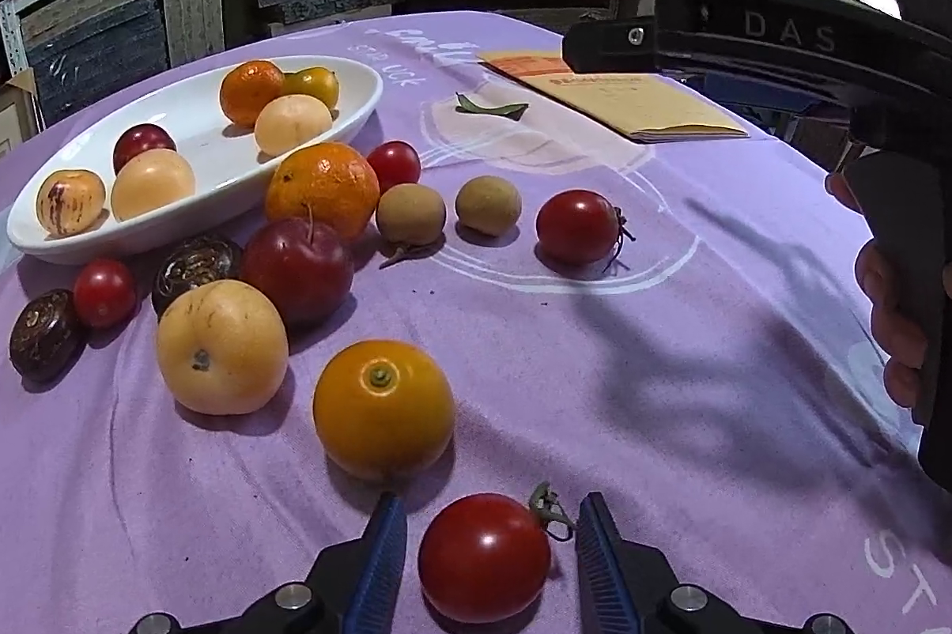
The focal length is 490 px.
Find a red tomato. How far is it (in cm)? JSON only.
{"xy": [484, 558], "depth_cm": 9.6}
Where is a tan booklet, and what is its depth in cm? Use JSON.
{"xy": [647, 108], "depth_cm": 32.1}
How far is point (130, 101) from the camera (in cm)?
38.6
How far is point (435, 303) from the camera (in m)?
0.18
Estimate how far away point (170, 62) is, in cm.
87.3
